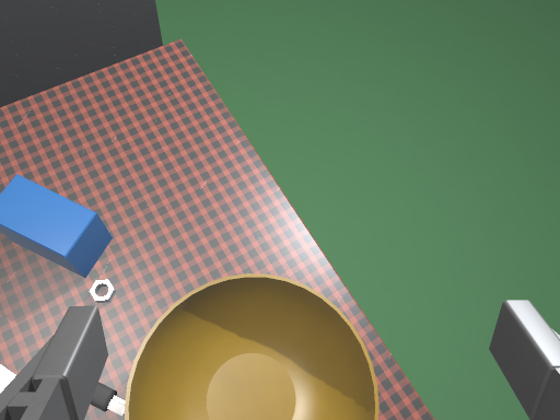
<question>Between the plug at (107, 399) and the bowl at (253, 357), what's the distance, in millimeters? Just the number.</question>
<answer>128</answer>
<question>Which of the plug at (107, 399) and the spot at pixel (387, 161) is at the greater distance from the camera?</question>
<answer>spot at pixel (387, 161)</answer>
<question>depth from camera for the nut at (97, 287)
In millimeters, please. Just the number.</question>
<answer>449</answer>
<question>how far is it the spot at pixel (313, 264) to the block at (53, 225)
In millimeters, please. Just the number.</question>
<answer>244</answer>
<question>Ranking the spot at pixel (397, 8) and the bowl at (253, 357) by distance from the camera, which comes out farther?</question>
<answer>spot at pixel (397, 8)</answer>
